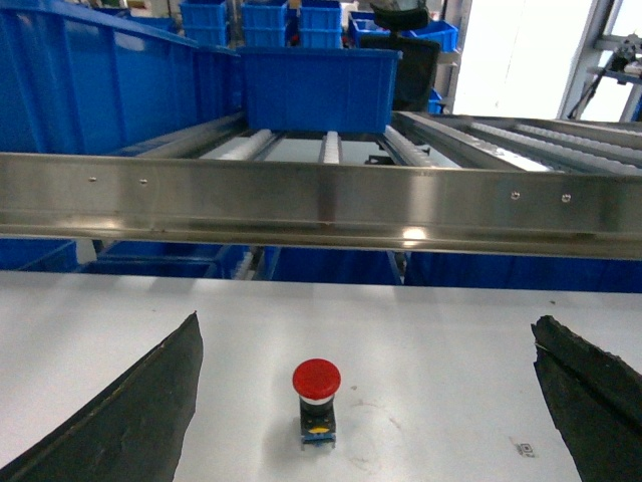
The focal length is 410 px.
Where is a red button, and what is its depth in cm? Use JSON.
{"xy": [317, 377], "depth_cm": 31.1}
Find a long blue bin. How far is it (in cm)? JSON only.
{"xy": [94, 82], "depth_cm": 46.9}
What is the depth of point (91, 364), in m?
0.41
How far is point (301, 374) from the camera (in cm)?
31.3
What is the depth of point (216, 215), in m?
0.45
